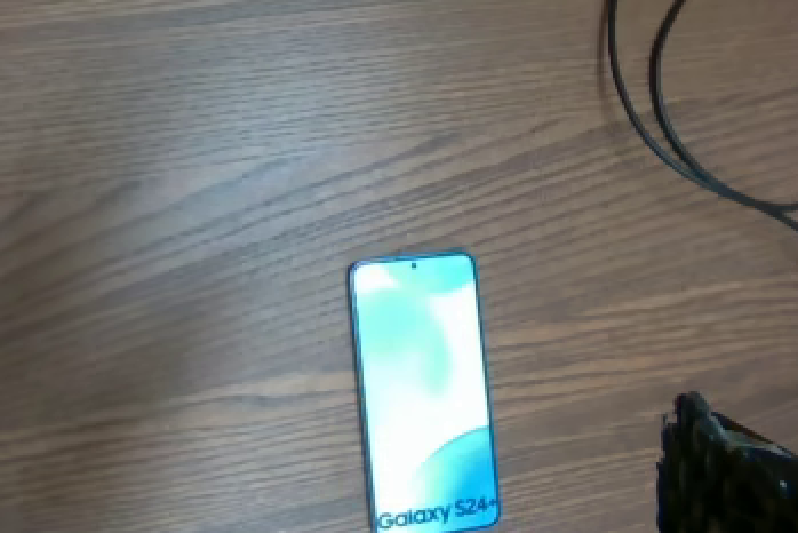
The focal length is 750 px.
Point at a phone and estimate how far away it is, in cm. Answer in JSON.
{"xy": [415, 291], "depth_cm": 42.4}
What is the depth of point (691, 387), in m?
0.47
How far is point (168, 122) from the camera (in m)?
0.41
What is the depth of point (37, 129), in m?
0.40
